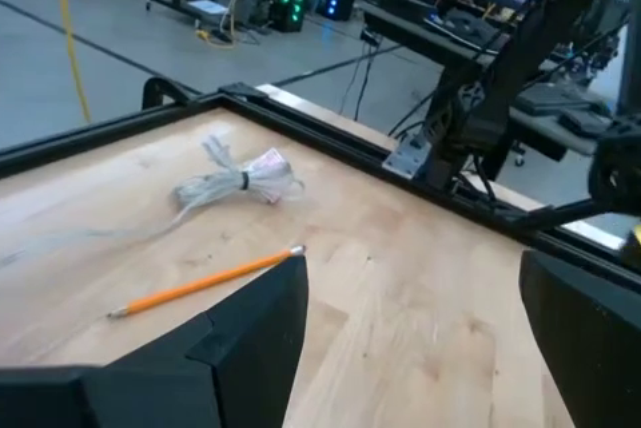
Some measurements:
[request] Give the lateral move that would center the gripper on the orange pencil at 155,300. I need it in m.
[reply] 0.18m to the left
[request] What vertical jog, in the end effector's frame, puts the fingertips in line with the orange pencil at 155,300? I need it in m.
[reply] 0.14m down
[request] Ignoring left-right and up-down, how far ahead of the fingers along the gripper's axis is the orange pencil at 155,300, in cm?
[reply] 19cm
